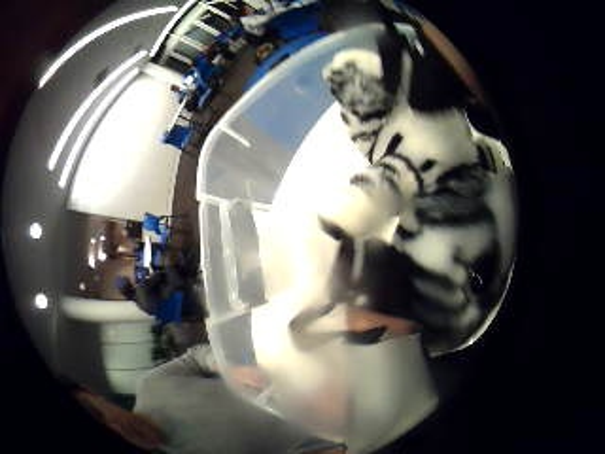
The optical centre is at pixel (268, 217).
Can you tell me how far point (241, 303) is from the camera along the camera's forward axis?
0.429 ft
